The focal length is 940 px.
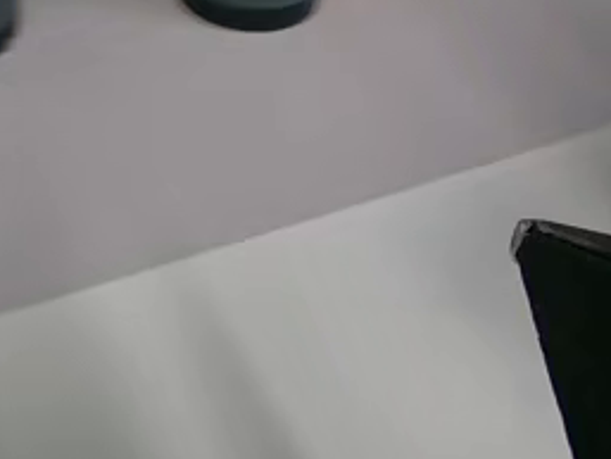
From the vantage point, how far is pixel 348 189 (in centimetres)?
32.7

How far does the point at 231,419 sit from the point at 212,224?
75 mm

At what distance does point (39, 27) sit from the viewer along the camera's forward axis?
365mm

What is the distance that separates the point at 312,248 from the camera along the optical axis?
0.998ft

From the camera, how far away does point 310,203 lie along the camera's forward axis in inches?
12.56

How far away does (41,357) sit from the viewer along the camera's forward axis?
25.6 centimetres

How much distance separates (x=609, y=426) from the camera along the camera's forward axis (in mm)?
93

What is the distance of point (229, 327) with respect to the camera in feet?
0.904

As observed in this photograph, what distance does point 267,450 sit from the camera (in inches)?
9.76

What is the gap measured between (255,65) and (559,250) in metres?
0.278

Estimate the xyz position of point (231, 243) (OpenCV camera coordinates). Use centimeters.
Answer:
(-2.4, 0.4, 30.0)

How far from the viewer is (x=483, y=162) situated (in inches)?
13.63

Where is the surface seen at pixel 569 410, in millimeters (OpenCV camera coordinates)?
(26, 18, 101)

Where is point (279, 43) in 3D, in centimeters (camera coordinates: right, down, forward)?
(-1.1, -7.5, 38.0)
